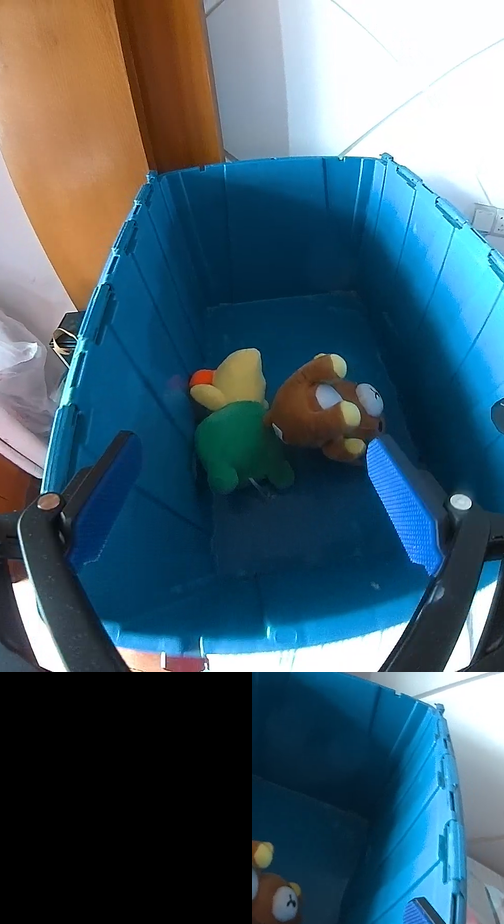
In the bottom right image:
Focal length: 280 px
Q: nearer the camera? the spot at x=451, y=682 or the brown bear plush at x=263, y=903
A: The brown bear plush at x=263, y=903.
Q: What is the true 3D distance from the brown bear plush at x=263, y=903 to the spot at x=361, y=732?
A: 14.0 inches.
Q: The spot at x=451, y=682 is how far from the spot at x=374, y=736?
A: 9.1 inches.
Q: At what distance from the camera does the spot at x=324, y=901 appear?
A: 18.5 inches.
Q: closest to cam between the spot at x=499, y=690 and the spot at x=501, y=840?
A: The spot at x=499, y=690.
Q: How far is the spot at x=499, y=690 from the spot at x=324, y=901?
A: 22.3 inches.
